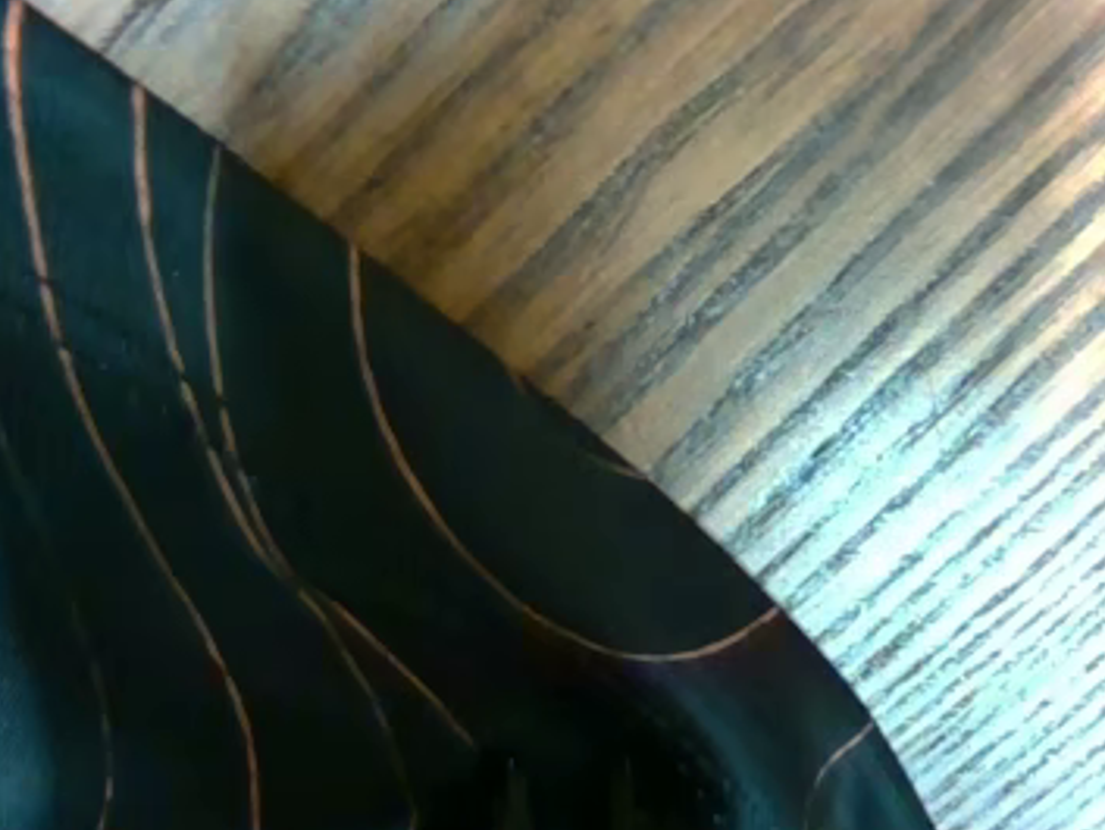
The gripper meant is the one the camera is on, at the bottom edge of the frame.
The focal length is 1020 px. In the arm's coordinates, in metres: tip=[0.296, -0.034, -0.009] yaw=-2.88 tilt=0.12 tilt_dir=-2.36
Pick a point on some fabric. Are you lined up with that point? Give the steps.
Fabric: pixel (104, 552)
Going straight down, the gripper lands at: (561, 802)
Error right in the image ≈ -0.039 m
Error up in the image ≈ 0.026 m
Image right, in the arm's axes = (cos(yaw), sin(yaw)) = (cos(-2.88), sin(-2.88)) = (-0.966, -0.259)
Image up, in the arm's axes = (-sin(yaw), cos(yaw)) = (0.259, -0.966)
Move = error right · image right + error up · image up = -0.039 · (-0.966, -0.259) + 0.026 · (0.259, -0.966) = (0.044, -0.015) m
Goal = tip + move = (0.296, -0.034) + (0.044, -0.015) = (0.340, -0.049) m
Length of the move = √(0.044² + (-0.015)²) = 0.046 m
Lined up (within 0.02 m)? 0.046 ≥ 0.02, so no
